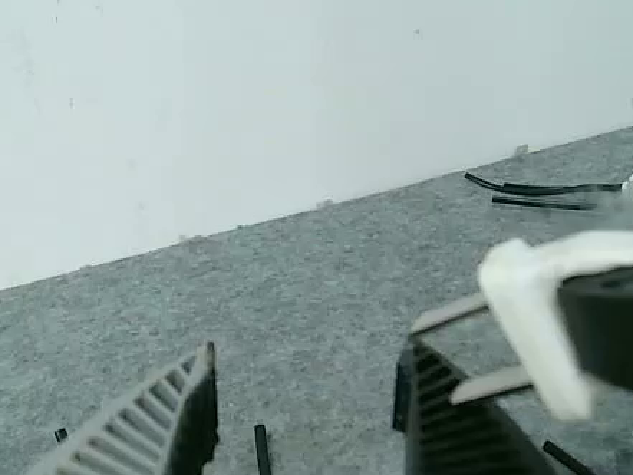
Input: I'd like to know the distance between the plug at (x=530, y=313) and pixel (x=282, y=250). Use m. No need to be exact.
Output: 0.42 m.
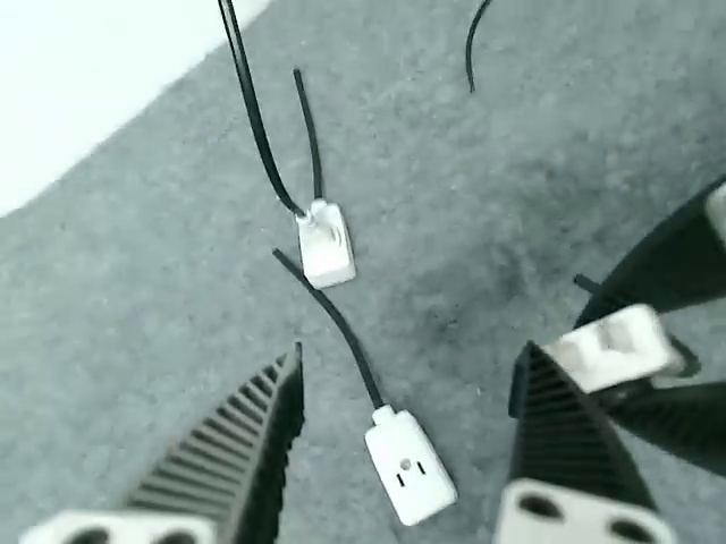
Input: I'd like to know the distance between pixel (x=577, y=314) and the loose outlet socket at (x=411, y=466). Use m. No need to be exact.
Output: 0.12 m.
